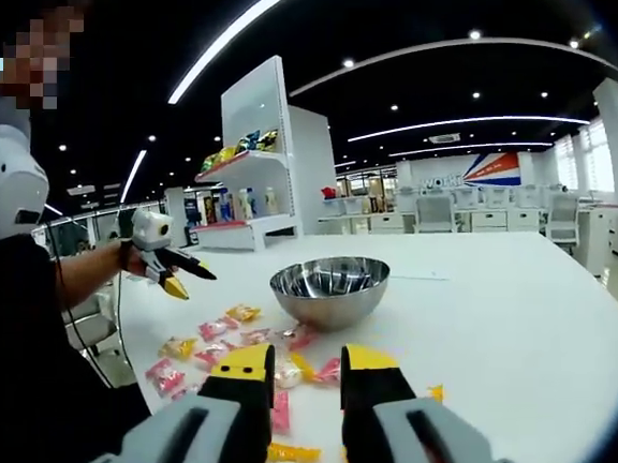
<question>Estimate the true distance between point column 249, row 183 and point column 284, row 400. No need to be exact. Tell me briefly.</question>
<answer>The straight-line distance between point column 249, row 183 and point column 284, row 400 is 147 centimeters.</answer>
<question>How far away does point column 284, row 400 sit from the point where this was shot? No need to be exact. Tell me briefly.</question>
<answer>In this image, the depth of point column 284, row 400 is roughly 19 centimeters.</answer>
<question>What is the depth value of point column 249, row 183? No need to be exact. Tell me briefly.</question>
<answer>Relative to the camera, point column 249, row 183 sits at a depth of 152 centimeters.</answer>
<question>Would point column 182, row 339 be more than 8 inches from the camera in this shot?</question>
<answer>yep</answer>
